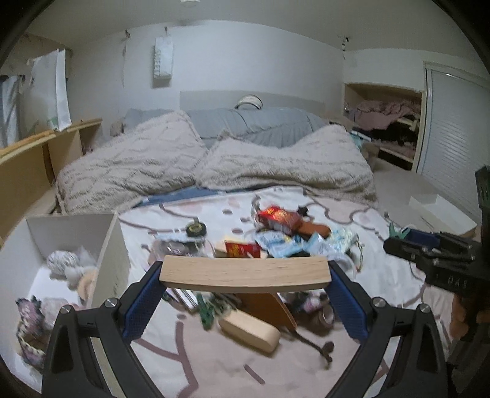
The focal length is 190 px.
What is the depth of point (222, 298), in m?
0.240
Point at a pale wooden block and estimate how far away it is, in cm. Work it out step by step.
Location: (245, 272)
Edge pixels: (245, 258), (245, 293)
Size in pixels = 293 - 258 = 35 px
Actual size ≈ 1.9 cm
Depth = focal length · actual size / size in pixels = 190 · 1.9 / 35 = 10.3 cm
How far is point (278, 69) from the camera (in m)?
1.081
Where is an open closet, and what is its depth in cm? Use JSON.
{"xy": [388, 126], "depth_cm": 97.9}
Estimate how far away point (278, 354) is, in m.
0.193
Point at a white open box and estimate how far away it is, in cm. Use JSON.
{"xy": [109, 245], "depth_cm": 21.6}
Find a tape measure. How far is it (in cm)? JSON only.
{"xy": [196, 227], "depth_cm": 42.9}
